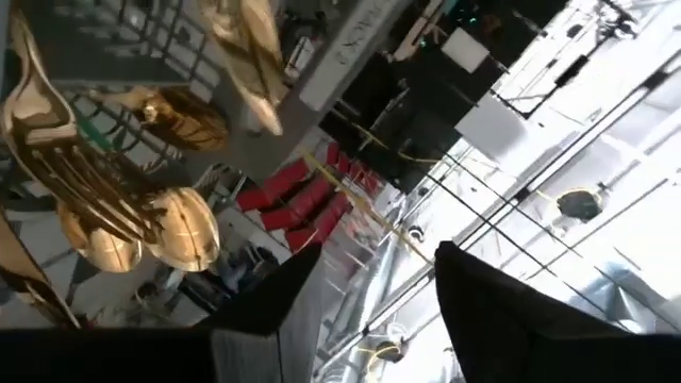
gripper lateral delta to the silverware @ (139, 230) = Left by 108 mm
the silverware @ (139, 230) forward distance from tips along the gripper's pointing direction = 51 mm
